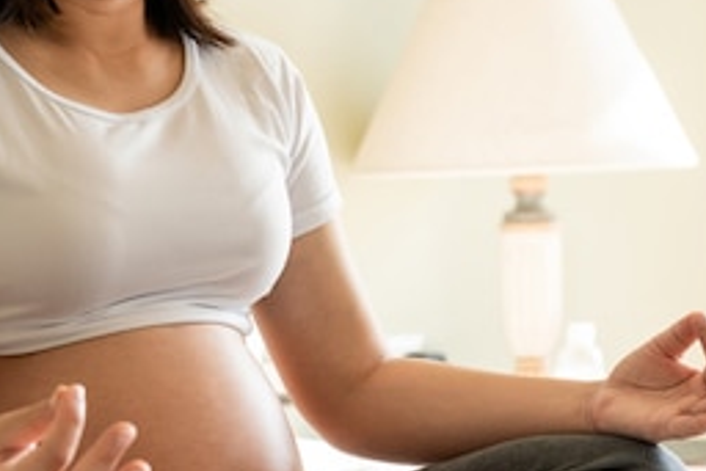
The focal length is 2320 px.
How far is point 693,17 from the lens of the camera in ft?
14.1

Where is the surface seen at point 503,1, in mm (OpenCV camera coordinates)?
(225, -351, 3477)

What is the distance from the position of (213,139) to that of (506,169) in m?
1.70

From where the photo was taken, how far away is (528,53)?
3464mm

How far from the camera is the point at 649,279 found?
13.9ft

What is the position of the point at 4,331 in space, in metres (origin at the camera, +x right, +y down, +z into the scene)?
(-0.24, 0.07, 1.62)

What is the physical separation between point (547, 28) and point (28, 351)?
1.96 m

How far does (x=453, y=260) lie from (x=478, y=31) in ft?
1.67

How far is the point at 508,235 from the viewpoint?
3.64 metres

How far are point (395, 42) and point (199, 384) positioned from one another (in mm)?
2146

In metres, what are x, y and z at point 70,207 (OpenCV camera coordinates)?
(-0.20, -0.02, 1.62)

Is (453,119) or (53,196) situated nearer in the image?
(53,196)

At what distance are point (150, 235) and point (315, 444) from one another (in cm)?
128

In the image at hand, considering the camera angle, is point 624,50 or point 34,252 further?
point 624,50

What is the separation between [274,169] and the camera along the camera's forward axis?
1.79m

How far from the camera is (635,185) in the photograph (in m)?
4.19

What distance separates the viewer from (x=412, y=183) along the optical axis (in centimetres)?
377

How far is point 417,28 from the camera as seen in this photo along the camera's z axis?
11.6 feet

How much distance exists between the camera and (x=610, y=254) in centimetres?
416

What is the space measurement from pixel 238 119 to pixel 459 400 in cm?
28

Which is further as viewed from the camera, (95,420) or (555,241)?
(555,241)
